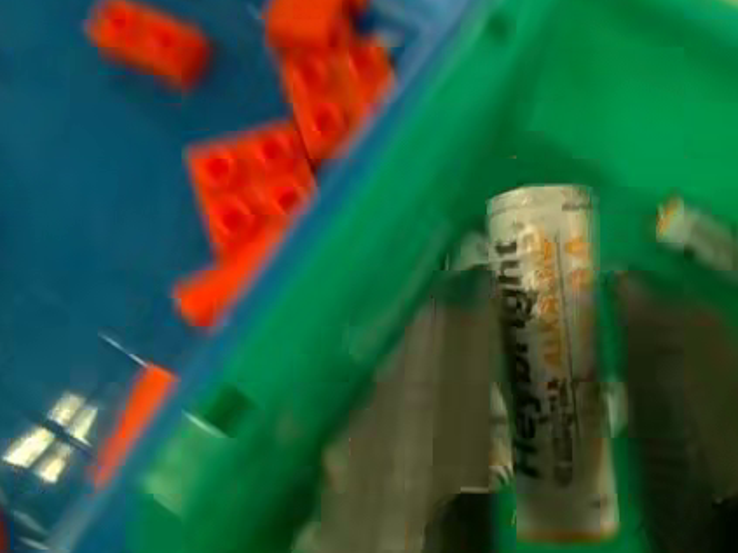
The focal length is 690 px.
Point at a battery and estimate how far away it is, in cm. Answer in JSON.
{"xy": [550, 356], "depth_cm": 9.3}
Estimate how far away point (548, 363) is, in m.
0.093
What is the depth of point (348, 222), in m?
0.128
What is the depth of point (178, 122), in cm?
21.7
